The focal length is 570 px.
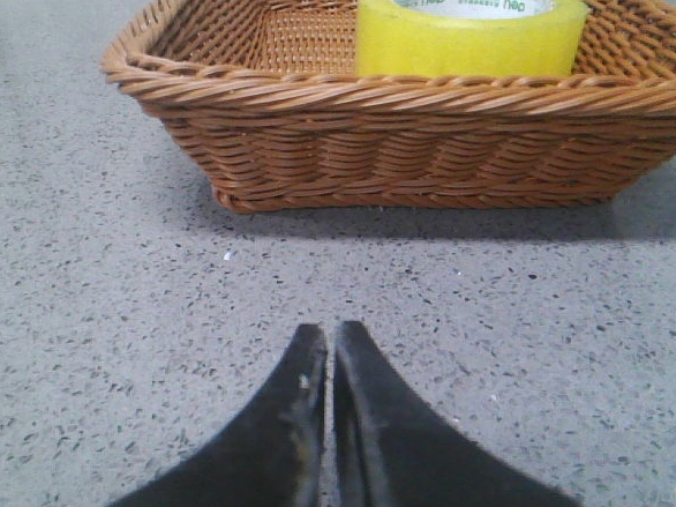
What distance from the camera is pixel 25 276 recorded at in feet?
0.673

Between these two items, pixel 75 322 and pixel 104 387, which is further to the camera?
pixel 75 322

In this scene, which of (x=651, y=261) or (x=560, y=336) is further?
(x=651, y=261)

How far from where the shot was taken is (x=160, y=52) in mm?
225

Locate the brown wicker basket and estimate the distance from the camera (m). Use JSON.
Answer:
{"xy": [398, 132], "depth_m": 0.194}

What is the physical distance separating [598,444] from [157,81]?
16.5cm

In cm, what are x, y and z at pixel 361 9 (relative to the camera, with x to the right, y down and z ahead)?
(1.1, -11.7, 27.0)

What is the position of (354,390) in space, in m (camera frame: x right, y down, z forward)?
(0.002, 0.020, 0.082)

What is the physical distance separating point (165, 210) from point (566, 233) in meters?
0.167

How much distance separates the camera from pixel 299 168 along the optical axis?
0.215 m

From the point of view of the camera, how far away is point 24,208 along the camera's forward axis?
0.786 feet

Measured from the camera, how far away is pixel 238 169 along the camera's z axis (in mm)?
217

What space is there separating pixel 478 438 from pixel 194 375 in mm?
83

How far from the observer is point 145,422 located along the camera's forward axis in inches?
6.25

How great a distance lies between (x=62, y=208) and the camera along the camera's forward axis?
240 millimetres

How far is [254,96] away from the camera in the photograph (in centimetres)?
17.8

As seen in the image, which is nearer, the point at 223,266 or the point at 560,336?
the point at 560,336

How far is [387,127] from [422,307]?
2.47 inches
